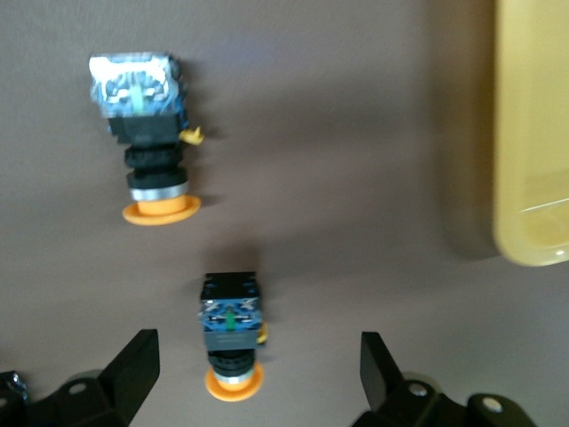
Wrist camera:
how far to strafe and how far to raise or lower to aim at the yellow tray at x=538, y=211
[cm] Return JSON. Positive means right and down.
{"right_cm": 17.2, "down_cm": -5.5}
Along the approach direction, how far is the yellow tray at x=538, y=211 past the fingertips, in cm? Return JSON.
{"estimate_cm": 5.9}
